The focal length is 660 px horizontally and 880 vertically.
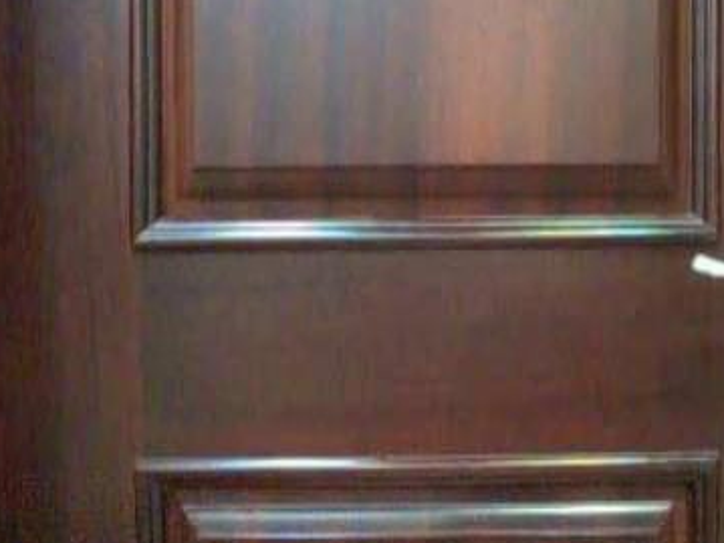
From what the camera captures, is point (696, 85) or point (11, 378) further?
point (11, 378)

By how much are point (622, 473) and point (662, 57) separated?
250 mm

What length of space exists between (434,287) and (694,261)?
20.7 centimetres

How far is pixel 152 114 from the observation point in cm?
56.3

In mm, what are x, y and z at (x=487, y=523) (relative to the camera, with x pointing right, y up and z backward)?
(100, -151, -510)

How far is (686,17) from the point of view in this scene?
0.497m

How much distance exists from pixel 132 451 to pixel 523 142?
36.1 centimetres

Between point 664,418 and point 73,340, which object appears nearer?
point 664,418

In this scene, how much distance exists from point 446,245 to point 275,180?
0.140 m

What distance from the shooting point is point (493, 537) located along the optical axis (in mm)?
509

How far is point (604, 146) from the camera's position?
1.655 feet

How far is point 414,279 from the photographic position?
52.5 cm

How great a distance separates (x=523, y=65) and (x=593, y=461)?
243mm

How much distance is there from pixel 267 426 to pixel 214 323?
0.241 feet

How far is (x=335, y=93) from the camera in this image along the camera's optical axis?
542mm

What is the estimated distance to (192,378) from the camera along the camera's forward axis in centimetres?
55.0

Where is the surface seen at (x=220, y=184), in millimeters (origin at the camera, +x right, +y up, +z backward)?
(-107, 50, -554)

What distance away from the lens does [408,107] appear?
0.532 m

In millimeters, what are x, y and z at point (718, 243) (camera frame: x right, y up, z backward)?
(282, 19, -485)

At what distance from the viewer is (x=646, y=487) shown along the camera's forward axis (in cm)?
48.8

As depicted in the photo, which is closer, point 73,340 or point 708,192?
point 708,192
